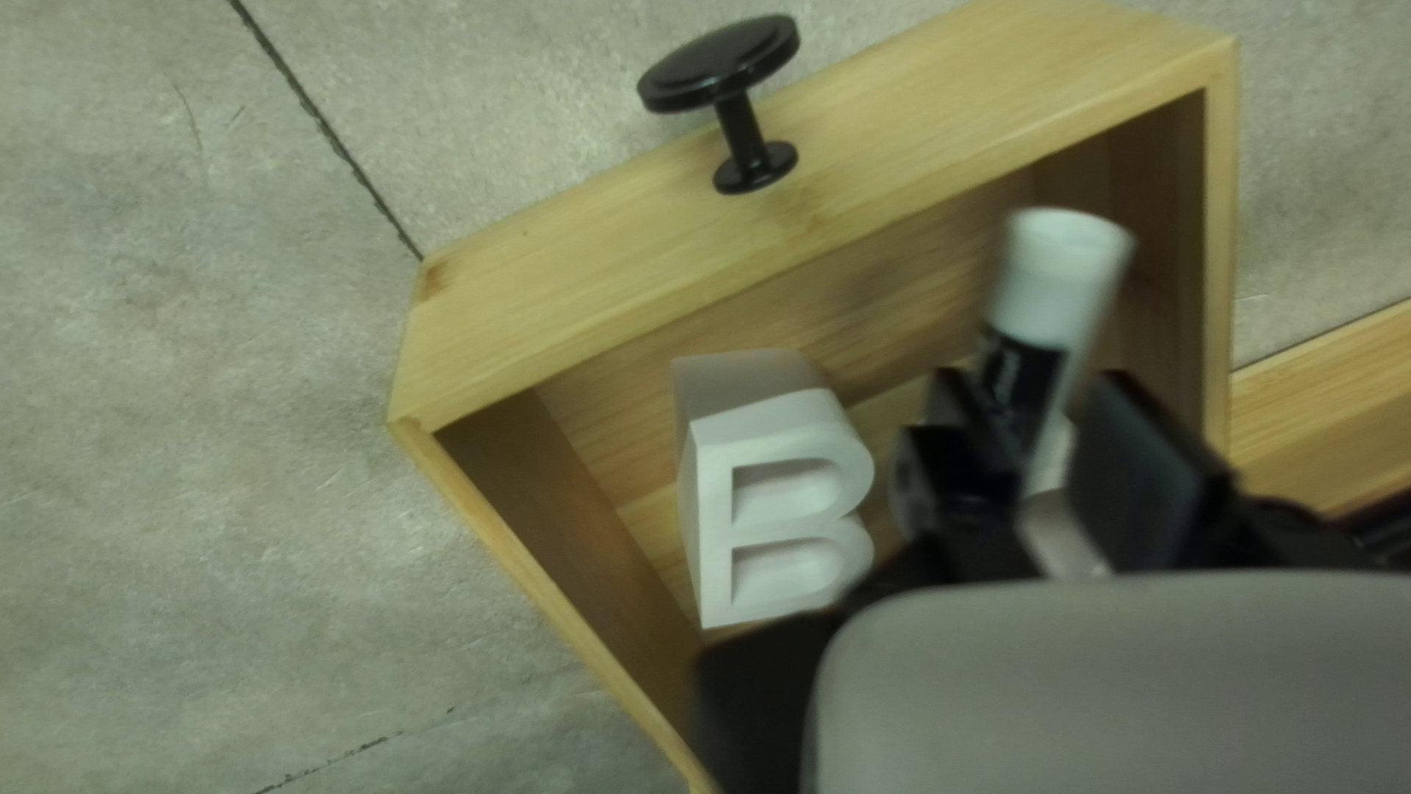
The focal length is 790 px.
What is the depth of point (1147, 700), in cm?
6.9
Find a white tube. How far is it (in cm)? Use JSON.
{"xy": [1070, 249], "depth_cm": 12.6}
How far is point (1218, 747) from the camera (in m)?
0.065
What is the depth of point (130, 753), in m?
0.276
